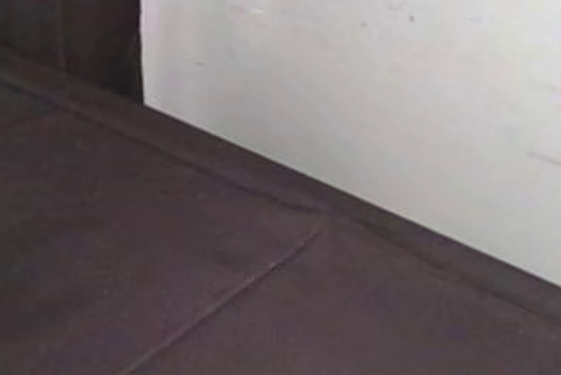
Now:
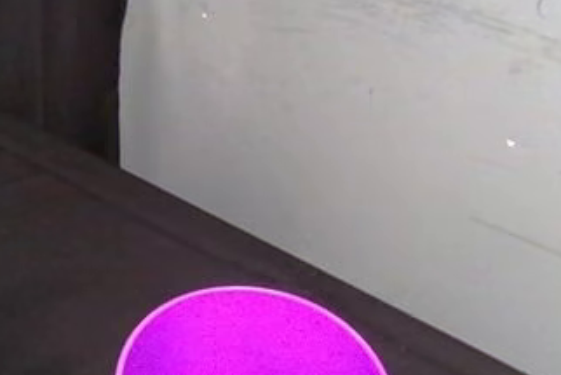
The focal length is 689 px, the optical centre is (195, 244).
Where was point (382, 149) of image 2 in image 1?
[425, 81]
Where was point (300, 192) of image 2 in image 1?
[337, 135]
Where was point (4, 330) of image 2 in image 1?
[16, 264]
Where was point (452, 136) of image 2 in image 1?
[503, 62]
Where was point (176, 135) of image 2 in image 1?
[204, 82]
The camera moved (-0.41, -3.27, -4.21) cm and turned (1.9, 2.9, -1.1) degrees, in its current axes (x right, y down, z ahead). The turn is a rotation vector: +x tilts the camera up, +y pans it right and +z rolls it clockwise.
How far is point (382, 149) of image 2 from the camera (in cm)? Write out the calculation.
Match in image 1: (425, 81)
Lens distortion: small
Without the rotation = (425, 81) rotated by (-1.9, -2.9, 1.1) degrees = (388, 111)
Parallax in y = 111 - 149 = -38 px
Pixels from centre = 111 - 244 = -133 px
Depth = (focal length · move down - pixels from centre · move ahead) / parallax = (689 · (-3.27) - (-133) · (-4.21)) / (-38) = (-2253.03 - 559.93) / (-38) = -2812.96 / (-38) = 74.0 cm
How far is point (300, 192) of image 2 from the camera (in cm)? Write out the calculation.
Match in image 1: (337, 135)
Lens distortion: small
Without the rotation = (337, 135) rotated by (-1.9, -2.9, 1.1) degrees = (302, 162)
Parallax in y = 162 - 192 = -30 px
Pixels from centre = 162 - 244 = -82 px
Depth = (focal length · move down - pixels from centre · move ahead) / parallax = (689 · (-3.27) - (-82) · (-4.21)) / (-30) = (-2253.03 - 345.22) / (-30) = -2598.25 / (-30) = 86.6 cm
